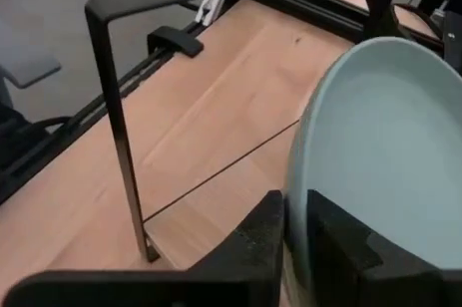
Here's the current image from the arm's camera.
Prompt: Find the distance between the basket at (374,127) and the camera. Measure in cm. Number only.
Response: not in the image

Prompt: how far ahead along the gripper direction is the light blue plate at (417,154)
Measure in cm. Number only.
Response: 6.1

